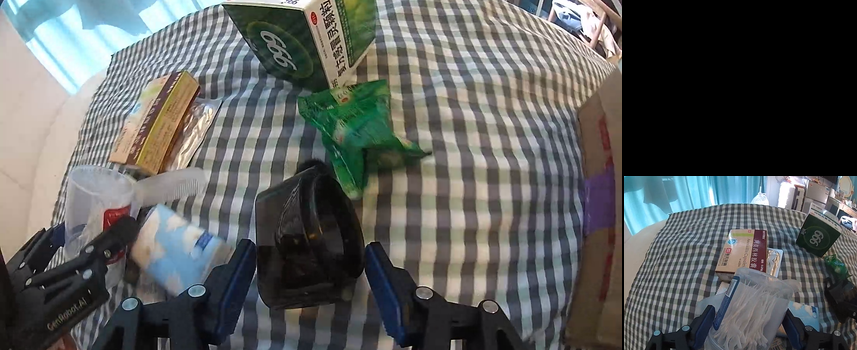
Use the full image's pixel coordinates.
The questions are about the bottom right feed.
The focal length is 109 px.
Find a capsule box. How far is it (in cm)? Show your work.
Location: (744, 253)
Edge pixels: (720, 255), (766, 256)
Size in pixels = sqrt((766 - 720)**2 + (256 - 255)**2) = 46 px
True size ~ 7.2 cm
Distance = focal length * true size / size in pixels = 109 * 7.2 / 46 = 17.1 cm
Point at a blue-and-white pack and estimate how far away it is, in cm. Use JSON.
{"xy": [807, 313], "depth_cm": 13.1}
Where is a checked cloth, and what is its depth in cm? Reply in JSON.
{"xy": [677, 257], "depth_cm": 20.4}
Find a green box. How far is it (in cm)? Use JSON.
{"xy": [817, 236], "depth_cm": 17.2}
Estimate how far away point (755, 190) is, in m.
1.375
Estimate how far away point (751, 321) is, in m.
0.087
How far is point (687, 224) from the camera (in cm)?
26.8
